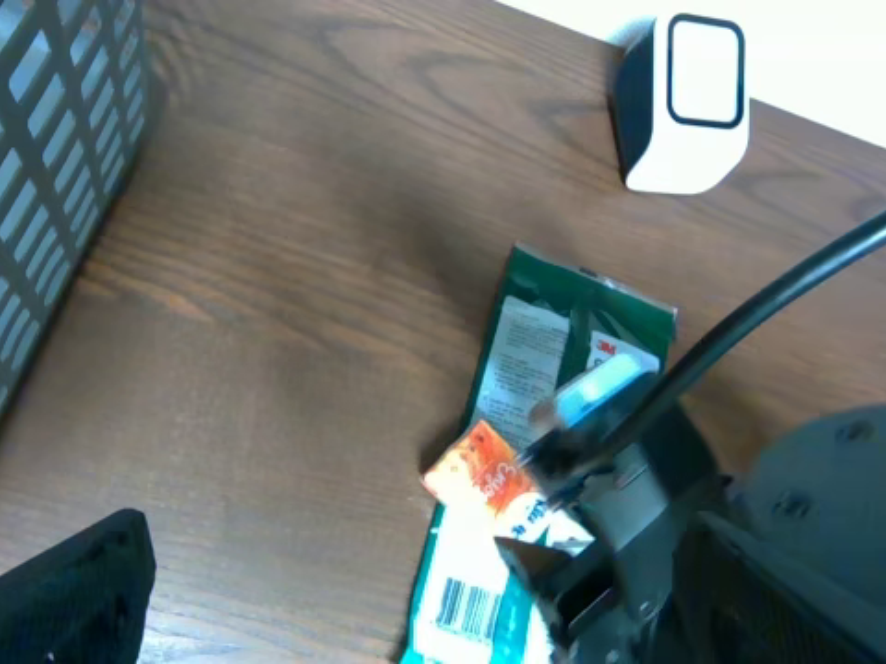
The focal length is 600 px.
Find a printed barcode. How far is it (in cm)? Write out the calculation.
Position in the image: (469, 607)
Endpoints: (441, 603), (495, 616)
Size in the image = sqrt((495 - 441)^2 + (616 - 603)^2) = 56 px
Physical size: about 3.4 cm
Depth = focal length * physical size / size in the image = 600 * 3.4 / 56 = 36.4 cm
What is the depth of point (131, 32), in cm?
30.4
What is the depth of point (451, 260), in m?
0.445
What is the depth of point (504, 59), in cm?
51.4
